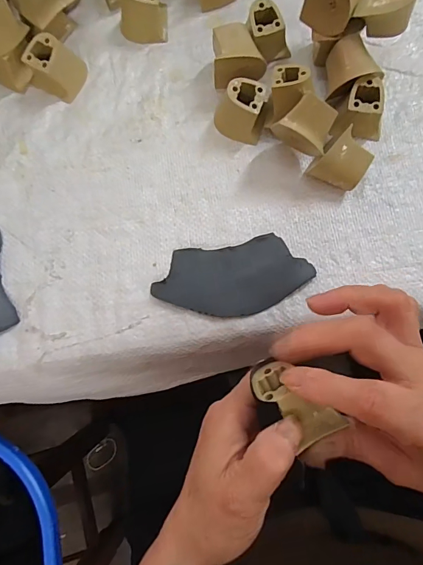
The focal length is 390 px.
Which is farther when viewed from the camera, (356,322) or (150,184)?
(150,184)

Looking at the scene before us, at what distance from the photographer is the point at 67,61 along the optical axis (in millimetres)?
350

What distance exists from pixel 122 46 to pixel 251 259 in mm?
243

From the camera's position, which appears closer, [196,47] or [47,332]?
[47,332]

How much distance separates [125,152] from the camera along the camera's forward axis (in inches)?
13.77

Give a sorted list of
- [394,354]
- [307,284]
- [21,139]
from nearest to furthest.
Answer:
[394,354] < [307,284] < [21,139]

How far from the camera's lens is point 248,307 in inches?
12.18

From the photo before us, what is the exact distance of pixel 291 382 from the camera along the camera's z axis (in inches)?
7.45

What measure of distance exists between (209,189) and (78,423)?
900mm

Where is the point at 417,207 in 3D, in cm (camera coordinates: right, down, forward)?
(17.5, -6.4, 31.9)

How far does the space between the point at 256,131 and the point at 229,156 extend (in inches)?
1.25

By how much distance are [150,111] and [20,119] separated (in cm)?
12.0

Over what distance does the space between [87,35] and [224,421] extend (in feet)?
1.238

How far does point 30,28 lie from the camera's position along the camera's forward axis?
35.3 centimetres

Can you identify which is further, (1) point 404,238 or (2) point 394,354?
(1) point 404,238

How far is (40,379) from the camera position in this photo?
0.324m

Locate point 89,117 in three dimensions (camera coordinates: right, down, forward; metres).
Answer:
(-0.111, -0.151, 0.357)

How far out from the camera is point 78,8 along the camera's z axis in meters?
0.385

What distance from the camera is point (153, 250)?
0.329 metres

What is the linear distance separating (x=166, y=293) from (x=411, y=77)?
0.296 meters

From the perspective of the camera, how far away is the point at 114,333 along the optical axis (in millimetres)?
316

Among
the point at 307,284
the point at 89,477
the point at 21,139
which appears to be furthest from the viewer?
the point at 89,477

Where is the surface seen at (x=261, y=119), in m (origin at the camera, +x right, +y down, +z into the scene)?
(0.044, -0.141, 0.332)
